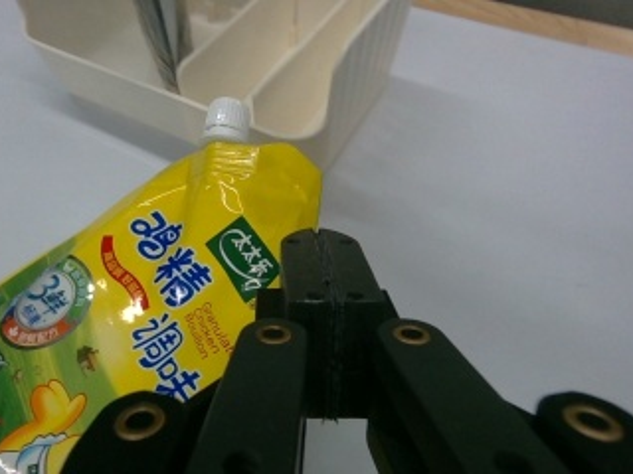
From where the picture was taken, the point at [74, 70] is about 25.6 centimetres away.
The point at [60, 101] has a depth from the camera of 29.8 centimetres.
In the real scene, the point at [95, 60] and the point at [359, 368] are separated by 33.1 centimetres, point to point.
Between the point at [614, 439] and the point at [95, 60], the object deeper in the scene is the point at [95, 60].
